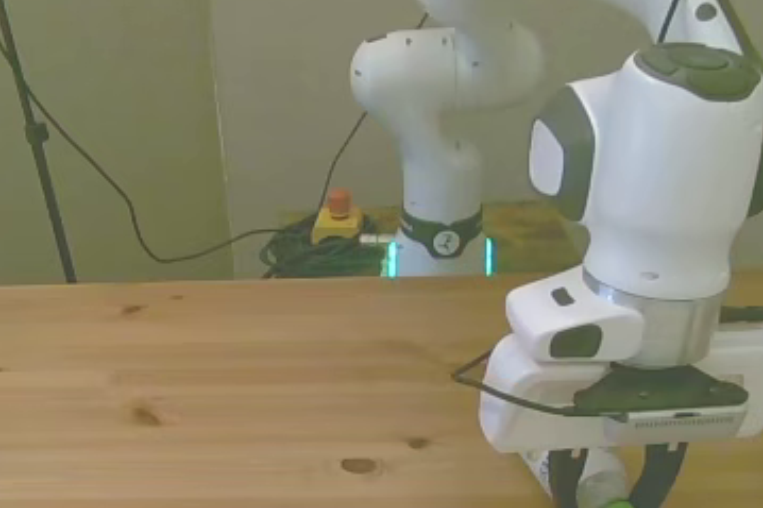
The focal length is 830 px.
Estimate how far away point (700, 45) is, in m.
0.468
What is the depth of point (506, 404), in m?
0.534
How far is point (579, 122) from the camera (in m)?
0.513
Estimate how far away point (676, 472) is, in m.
0.588
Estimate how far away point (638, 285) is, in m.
0.486
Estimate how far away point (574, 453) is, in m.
0.572
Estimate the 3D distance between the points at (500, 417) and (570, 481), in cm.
8.8
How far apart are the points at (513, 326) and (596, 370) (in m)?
0.058
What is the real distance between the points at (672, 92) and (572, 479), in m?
0.270
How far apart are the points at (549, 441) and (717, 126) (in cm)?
22.4
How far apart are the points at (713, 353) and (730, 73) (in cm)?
18.1
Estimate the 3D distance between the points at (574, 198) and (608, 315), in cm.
8.0
